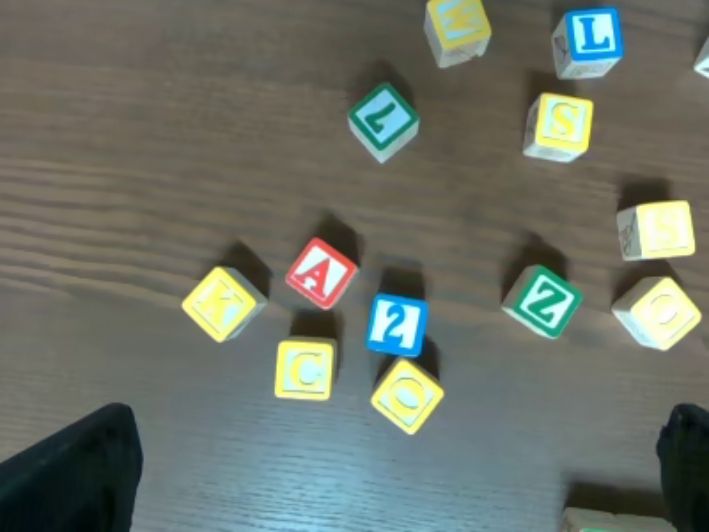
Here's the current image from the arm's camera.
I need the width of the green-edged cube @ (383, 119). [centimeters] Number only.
3.2
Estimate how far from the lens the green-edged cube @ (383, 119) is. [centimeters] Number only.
32.2
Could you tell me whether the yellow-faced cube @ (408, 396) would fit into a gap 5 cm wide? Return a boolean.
True
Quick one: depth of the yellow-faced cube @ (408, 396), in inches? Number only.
12.1
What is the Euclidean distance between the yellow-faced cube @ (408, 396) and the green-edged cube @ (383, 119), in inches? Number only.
6.0
